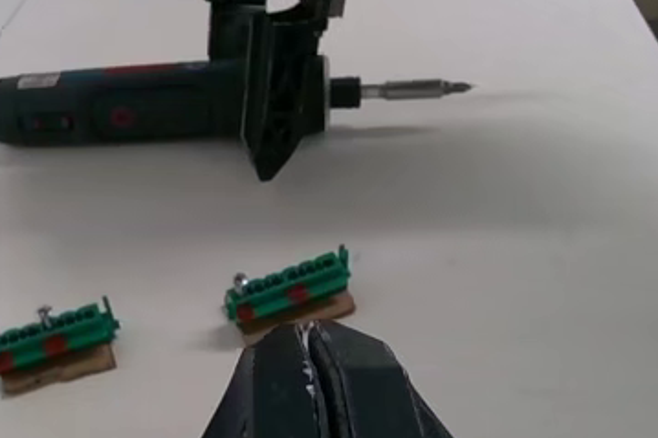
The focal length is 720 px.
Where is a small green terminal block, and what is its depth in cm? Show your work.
Pixel: (319, 279)
Opposite edges: (225, 304), (347, 269)
Apparent span = sqrt((347 - 225)**2 + (304 - 269)**2) = 127 px
Actual span ~ 4.5 cm
Depth = focal length * actual span / apparent span = 720 * 4.5 / 127 = 25.5 cm
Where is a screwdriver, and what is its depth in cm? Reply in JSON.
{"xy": [153, 101], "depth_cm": 32.9}
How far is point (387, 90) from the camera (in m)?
0.35
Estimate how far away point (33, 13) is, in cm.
47.7
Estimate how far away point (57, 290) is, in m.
0.28
